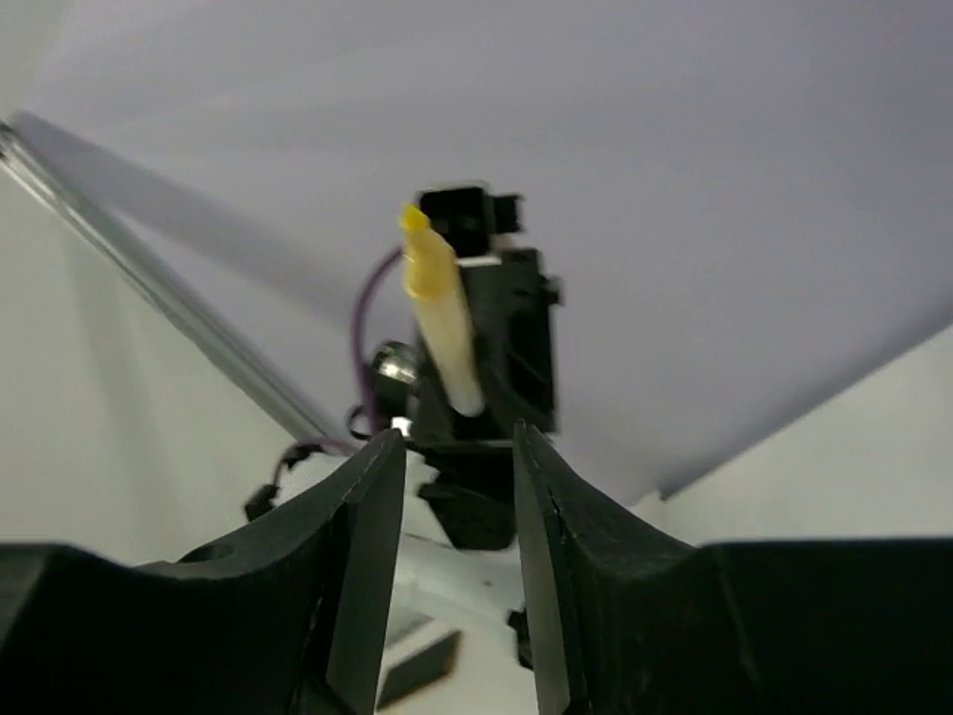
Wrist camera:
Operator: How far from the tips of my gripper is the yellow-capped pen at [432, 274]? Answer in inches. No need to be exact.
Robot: Around 2 inches to the yellow-capped pen at [432, 274].
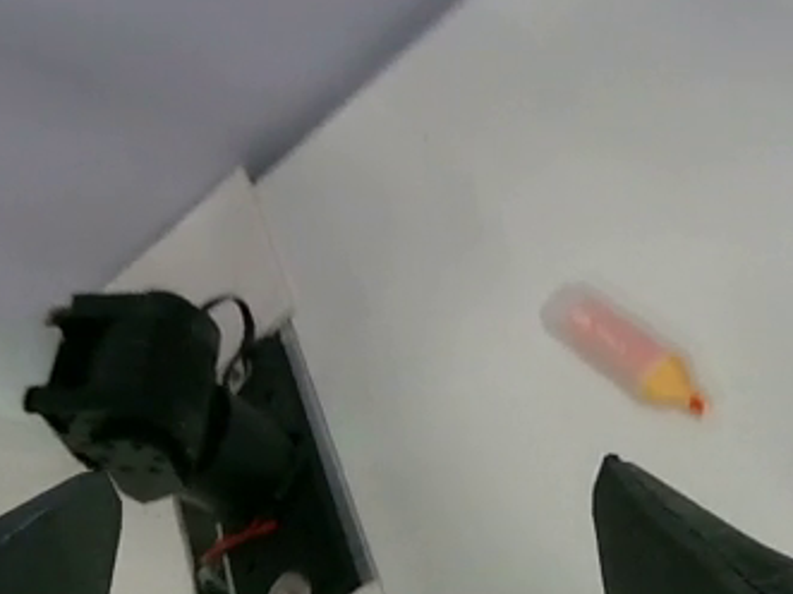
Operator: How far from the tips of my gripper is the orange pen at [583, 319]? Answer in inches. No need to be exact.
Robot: Around 12 inches to the orange pen at [583, 319].
